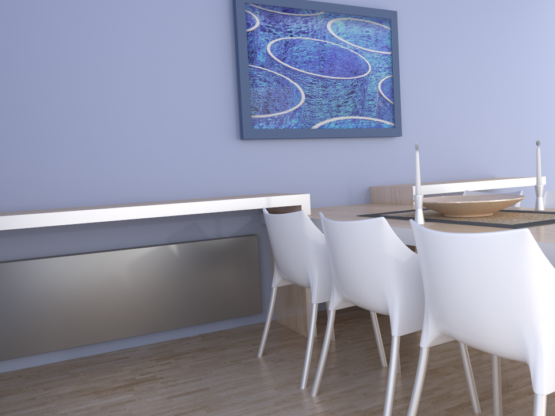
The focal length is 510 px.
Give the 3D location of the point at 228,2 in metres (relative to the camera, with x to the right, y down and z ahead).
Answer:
(-0.31, -1.29, 3.17)

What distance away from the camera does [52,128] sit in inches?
109

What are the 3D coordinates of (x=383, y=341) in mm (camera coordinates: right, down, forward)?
(595, 745, 2853)

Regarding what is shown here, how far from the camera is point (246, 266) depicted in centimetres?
320

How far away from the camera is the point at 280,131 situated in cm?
328

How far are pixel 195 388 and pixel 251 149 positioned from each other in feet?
5.04

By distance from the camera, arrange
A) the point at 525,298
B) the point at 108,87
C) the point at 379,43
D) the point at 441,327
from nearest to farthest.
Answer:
1. the point at 525,298
2. the point at 441,327
3. the point at 108,87
4. the point at 379,43

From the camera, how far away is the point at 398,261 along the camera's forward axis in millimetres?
1807

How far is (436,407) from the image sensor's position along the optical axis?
2029 mm

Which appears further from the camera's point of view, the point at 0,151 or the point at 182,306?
the point at 182,306

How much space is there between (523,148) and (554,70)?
81 cm

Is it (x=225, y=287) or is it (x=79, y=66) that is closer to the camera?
(x=79, y=66)

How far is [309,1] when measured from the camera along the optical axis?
3.34 m

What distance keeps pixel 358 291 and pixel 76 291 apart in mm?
1624

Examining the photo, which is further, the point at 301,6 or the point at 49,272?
the point at 301,6

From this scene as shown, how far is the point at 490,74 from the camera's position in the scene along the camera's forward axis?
4195 millimetres

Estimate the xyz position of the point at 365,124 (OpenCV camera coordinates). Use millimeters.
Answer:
(619, -585, 3576)

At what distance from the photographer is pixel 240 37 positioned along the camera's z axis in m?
3.14

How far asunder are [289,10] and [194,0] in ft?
2.03

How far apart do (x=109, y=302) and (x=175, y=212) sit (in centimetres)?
69

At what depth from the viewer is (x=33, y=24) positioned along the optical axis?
271cm

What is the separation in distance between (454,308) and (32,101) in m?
2.36

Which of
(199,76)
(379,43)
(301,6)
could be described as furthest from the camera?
(379,43)
